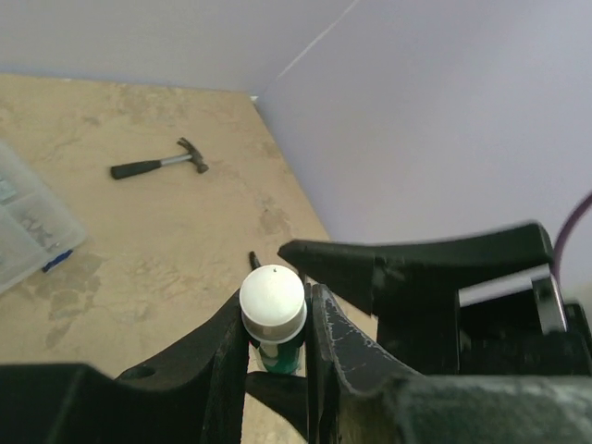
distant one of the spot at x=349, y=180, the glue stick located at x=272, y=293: the spot at x=349, y=180
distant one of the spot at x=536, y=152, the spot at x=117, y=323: the spot at x=536, y=152
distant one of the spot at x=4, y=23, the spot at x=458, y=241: the spot at x=4, y=23
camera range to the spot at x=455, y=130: 724 mm
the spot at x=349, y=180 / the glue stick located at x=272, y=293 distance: 769 mm
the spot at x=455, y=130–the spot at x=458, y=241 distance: 600 mm
